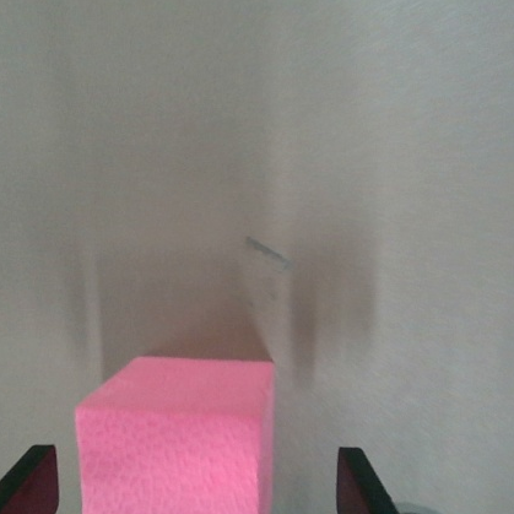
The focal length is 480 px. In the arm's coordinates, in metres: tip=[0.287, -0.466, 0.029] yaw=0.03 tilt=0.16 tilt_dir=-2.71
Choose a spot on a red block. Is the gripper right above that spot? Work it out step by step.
Red block: at (177, 469)
Going straight down, the gripper lands at: (197, 474)
Offset right in the image ≈ -0.001 m
Offset up in the image ≈ 0.016 m
Image right, in the arm's axes = (cos(yaw), sin(yaw)) = (cos(0.03), sin(0.03)) = (1.000, 0.030)
Image up, in the arm's axes = (-sin(yaw), cos(yaw)) = (-0.030, 1.000)
Move = offset right × image right + offset up × image up = -0.001 × (1.000, 0.030) + 0.016 × (-0.030, 1.000) = (-0.001, 0.016) m
Goal = tip + move = (0.287, -0.466) + (-0.001, 0.016) = (0.286, -0.450) m
Distance to move = √((-0.001)² + 0.016²) = 0.016 m
Lined up (within 0.02 m)? 0.016 < 0.02, so yes
